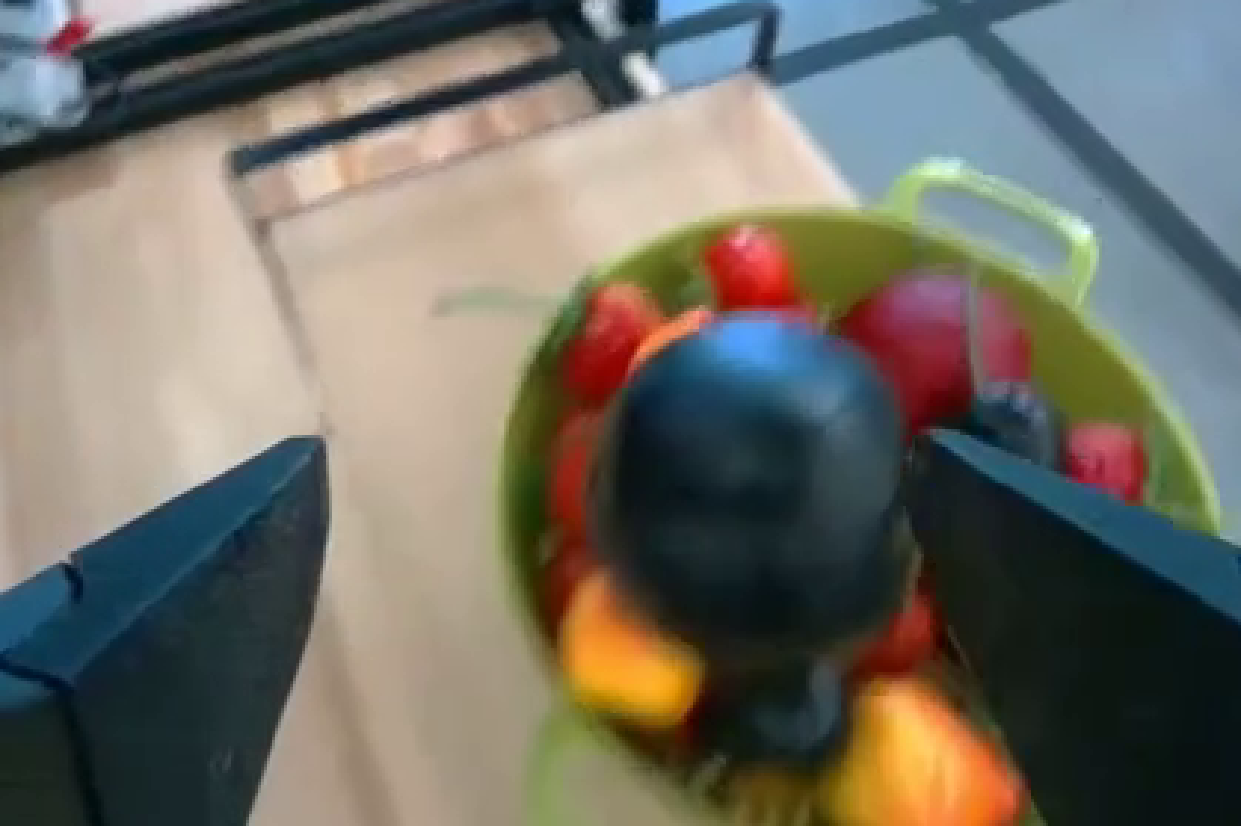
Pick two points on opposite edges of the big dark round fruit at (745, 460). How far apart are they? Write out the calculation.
True size ≈ 6.0 cm
Edge pixels: (735, 317), (760, 671)
Size in the image = √((760 − 735)² + (671 − 317)²) = 355 px
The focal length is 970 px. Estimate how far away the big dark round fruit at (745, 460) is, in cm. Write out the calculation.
Distance from the camera = focal length × true size / size in the image = 970 × 6.0 / 355 = 16.4 cm
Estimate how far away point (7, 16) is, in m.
0.58
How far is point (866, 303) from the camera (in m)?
0.23
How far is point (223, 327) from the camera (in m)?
0.49
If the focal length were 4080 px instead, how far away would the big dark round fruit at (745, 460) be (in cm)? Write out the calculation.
Distance from the camera = focal length × true size / size in the image = 4080 × 6.0 / 355 = 69.0 cm
